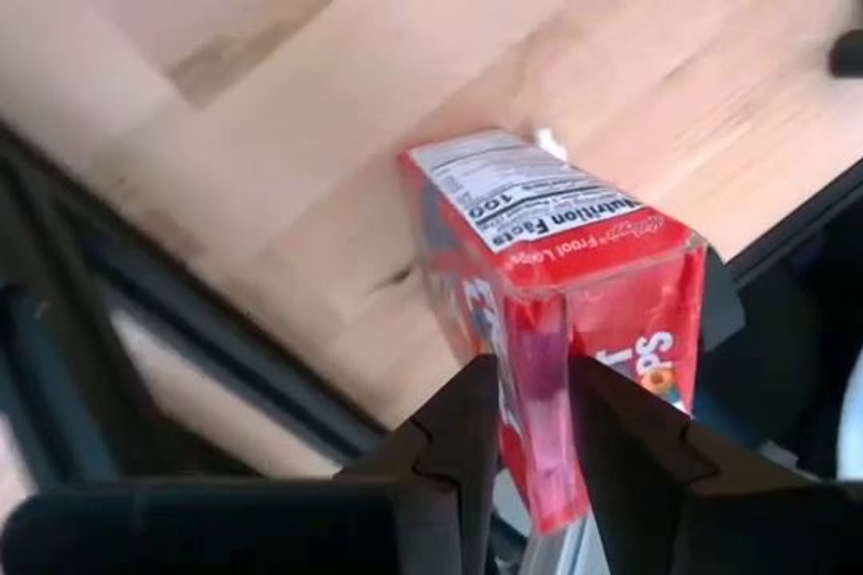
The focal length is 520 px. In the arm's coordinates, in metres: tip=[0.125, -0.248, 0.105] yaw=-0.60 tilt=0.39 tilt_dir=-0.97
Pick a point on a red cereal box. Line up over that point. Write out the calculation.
Red cereal box: at (558, 304)
Spot straight below the gripper: (537, 382)
Offset right in the image ≈ 0.001 m
Offset up in the image ≈ 0.021 m
Image right, in the arm's axes = (cos(yaw), sin(yaw)) = (cos(-0.60), sin(-0.60)) = (0.825, -0.565)
Image up, in the arm's axes = (-sin(yaw), cos(yaw)) = (0.565, 0.825)
Move = offset right * image right + offset up * image up = 0.001 * (0.825, -0.565) + 0.021 * (0.565, 0.825) = (0.013, 0.017) m
Goal = tip + move = (0.125, -0.248) + (0.013, 0.017) = (0.138, -0.231) m
Length of the move = sqrt(0.013^2 + 0.017^2) = 0.021 m
Lined up to begin with (within 0.02 m)? 0.021 >= 0.02, so no
